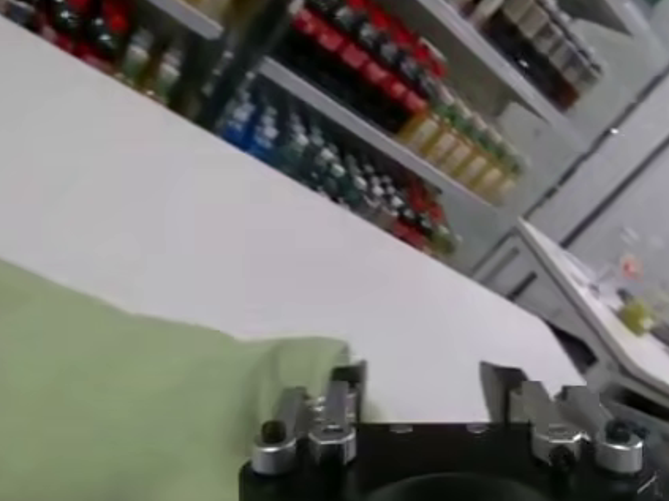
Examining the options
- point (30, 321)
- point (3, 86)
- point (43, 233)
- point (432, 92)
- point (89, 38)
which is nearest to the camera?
point (30, 321)

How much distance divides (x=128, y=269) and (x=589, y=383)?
109.0 centimetres

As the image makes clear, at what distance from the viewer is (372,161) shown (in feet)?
5.598

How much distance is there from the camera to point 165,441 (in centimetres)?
27.5

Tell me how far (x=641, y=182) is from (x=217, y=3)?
2.269 meters

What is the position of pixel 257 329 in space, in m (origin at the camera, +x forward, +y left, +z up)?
(0.399, 0.056, -0.059)

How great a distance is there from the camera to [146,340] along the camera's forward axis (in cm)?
32.3

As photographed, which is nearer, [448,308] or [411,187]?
[448,308]

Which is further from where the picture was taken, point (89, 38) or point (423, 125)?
point (423, 125)

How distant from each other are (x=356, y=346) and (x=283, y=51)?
976 mm

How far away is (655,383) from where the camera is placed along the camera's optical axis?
109.5 centimetres

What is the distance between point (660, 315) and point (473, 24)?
944mm

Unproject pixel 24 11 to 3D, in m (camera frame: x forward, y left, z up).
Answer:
(1.086, 0.597, 0.465)

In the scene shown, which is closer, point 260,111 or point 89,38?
point 89,38

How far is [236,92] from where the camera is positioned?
46.55 inches

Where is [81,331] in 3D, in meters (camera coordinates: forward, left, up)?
(0.302, 0.136, -0.044)

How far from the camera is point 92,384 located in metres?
0.279

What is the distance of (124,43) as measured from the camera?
3.937ft

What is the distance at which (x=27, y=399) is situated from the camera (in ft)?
0.836

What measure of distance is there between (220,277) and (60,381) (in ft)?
0.521

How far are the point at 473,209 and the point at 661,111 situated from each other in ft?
4.558

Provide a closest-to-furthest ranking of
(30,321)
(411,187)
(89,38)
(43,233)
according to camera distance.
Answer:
1. (30,321)
2. (43,233)
3. (89,38)
4. (411,187)

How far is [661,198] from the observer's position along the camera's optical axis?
2563 mm
